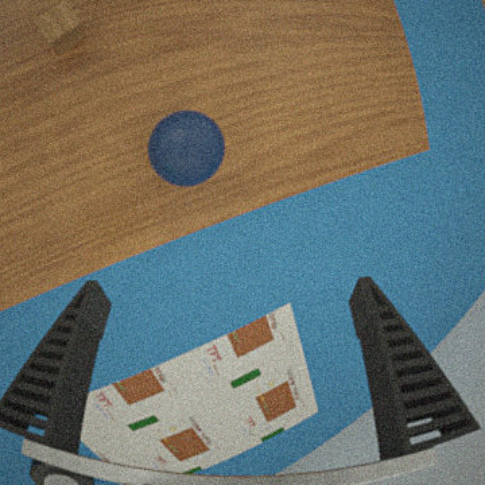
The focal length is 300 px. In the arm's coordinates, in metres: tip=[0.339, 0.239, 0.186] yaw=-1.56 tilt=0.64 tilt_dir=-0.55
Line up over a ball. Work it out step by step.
Ball: pixel (186, 148)
Where the gripper would land if lowered vertically: (174, 225)
Error right in the image ≈ 0.005 m
Error up in the image ≈ 0.062 m
Image right, in the arm's axes = (cos(yaw), sin(yaw)) = (cos(-1.56), sin(-1.56)) = (0.011, -1.000)
Image up, in the arm's axes = (-sin(yaw), cos(yaw)) = (1.000, 0.011)
Move = error right * image right + error up * image up = 0.005 * (0.011, -1.000) + 0.062 * (1.000, 0.011) = (0.062, -0.004) m
New position = tip + move = (0.339, 0.239) + (0.062, -0.004) = (0.401, 0.235) m
Length of the move = sqrt(0.062^2 + (-0.004)^2) = 0.062 m
Already lined up (within 0.02 m)? 0.062 >= 0.02, so no
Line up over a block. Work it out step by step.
Block: pixel (61, 27)
Where the gripper would land if lowered vertically: (174, 225)
Error right in the image ≈ -0.088 m
Error up in the image ≈ 0.169 m
Image right, in the arm's axes = (cos(yaw), sin(yaw)) = (cos(-1.56), sin(-1.56)) = (0.011, -1.000)
Image up, in the arm's axes = (-sin(yaw), cos(yaw)) = (1.000, 0.011)
Move = error right * image right + error up * image up = -0.088 * (0.011, -1.000) + 0.169 * (1.000, 0.011) = (0.168, 0.090) m
New position = tip + move = (0.339, 0.239) + (0.168, 0.090) = (0.507, 0.329) m
Length of the move = sqrt(0.168^2 + 0.090^2) = 0.191 m
Already lined up (within 0.02 m)? 0.191 >= 0.02, so no
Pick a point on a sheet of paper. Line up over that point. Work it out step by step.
Sheet of paper: pixel (205, 400)
Where the gripper would land if lowered vertically: (174, 225)
Error right in the image ≈ 0.012 m
Error up in the image ≈ -0.206 m
Image right, in the arm's axes = (cos(yaw), sin(yaw)) = (cos(-1.56), sin(-1.56)) = (0.011, -1.000)
Image up, in the arm's axes = (-sin(yaw), cos(yaw)) = (1.000, 0.011)
Move = error right * image right + error up * image up = 0.012 * (0.011, -1.000) + (-0.206) * (1.000, 0.011) = (-0.206, -0.014) m
New position = tip + move = (0.339, 0.239) + (-0.206, -0.014) = (0.133, 0.225) m
Length of the move = sqrt((-0.206)^2 + (-0.014)^2) = 0.206 m
Already lined up (within 0.02 m)? 0.206 >= 0.02, so no
